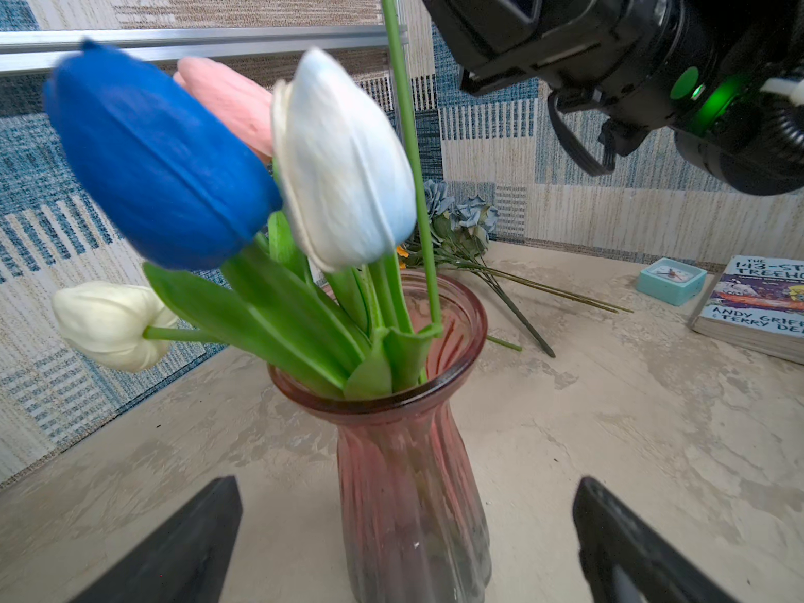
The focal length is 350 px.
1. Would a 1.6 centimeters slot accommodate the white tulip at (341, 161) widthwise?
No.
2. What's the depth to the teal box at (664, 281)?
48.7 centimeters.
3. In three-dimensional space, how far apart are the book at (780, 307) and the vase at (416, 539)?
50.7 centimeters.
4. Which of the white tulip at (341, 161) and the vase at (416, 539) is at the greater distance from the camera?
The vase.
